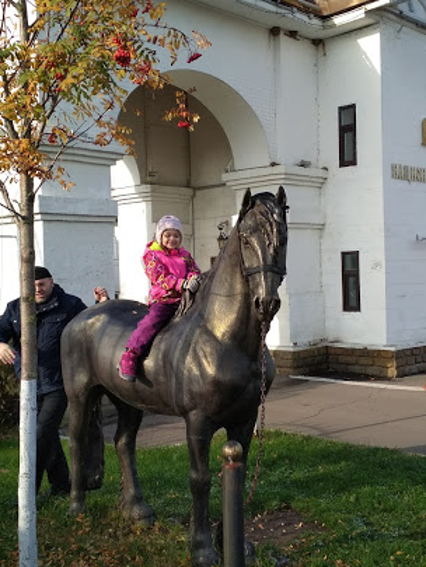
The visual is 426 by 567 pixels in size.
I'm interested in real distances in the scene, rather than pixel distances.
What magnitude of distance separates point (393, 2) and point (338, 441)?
789 cm

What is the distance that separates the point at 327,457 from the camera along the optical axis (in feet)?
22.5

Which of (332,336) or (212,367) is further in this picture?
(332,336)

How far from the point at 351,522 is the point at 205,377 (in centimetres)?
178

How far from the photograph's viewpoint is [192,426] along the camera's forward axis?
4.21 meters

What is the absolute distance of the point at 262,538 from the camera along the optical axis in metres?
4.85

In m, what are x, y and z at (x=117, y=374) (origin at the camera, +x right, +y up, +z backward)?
(-0.66, -0.63, -4.82)

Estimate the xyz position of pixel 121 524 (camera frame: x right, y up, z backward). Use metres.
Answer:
(-0.66, -1.75, -5.07)

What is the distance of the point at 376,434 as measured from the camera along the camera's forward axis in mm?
7963

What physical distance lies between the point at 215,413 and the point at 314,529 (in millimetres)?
1468

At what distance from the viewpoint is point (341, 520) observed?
501cm

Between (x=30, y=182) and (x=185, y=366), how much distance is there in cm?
143

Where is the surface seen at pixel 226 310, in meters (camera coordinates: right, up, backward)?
(0.08, -0.16, -4.10)

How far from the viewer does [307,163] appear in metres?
12.7

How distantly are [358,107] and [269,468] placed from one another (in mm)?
8102

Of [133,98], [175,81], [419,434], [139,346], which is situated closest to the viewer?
[139,346]

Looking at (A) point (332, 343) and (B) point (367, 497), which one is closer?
(B) point (367, 497)

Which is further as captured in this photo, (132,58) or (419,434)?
(419,434)

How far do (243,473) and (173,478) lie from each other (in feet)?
9.79

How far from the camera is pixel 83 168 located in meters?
9.32

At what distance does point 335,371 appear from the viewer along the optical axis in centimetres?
1296

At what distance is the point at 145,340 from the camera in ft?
15.1

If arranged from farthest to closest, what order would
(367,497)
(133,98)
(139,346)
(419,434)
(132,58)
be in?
(133,98) → (419,434) → (367,497) → (139,346) → (132,58)
